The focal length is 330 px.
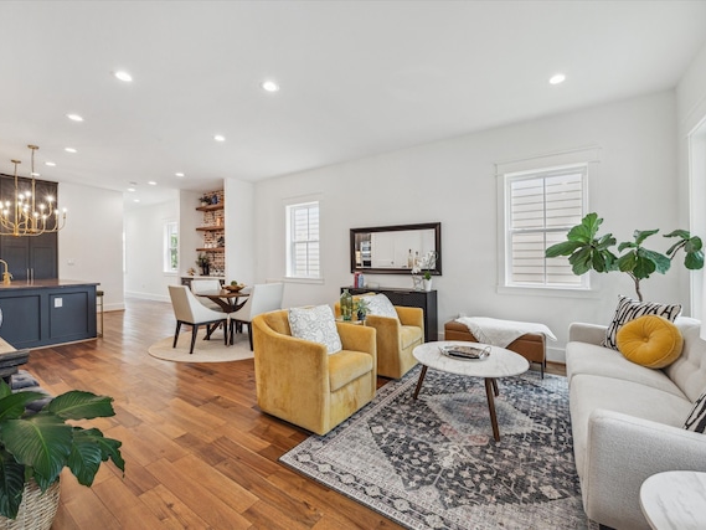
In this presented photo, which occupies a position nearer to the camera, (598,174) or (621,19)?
(621,19)

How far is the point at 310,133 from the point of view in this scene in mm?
4195

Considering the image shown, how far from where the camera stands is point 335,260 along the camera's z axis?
5652 millimetres

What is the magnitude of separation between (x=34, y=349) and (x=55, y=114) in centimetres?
316

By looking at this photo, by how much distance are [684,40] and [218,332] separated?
6246 millimetres

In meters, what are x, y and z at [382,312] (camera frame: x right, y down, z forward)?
(0.32, 0.51, 3.55)

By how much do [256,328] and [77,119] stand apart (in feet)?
11.2

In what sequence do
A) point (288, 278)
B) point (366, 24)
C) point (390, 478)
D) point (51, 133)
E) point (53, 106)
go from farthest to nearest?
point (288, 278) → point (51, 133) → point (53, 106) → point (366, 24) → point (390, 478)

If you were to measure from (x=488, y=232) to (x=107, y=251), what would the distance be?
7884 mm

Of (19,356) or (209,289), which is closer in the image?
(19,356)

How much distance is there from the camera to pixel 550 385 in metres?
3.14

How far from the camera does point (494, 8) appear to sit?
2.15m

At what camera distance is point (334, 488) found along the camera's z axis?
173 cm

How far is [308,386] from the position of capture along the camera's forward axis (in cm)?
223

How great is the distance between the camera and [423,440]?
2.19 metres

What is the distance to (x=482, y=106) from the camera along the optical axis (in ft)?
11.6

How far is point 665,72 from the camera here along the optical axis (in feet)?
9.92

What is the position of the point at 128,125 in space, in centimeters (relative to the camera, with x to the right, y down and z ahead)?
(-271, -167, 381)

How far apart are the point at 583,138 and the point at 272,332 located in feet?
12.8

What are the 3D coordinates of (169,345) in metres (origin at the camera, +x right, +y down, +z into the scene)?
(-2.55, 1.12, 4.41)

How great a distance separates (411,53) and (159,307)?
8.00 metres

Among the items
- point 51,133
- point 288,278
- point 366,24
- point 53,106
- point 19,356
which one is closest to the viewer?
point 19,356

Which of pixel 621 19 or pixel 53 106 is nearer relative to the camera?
pixel 621 19
